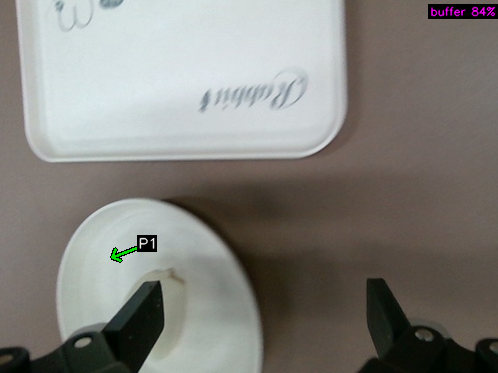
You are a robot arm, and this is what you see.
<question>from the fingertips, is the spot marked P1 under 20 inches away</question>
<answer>yes</answer>
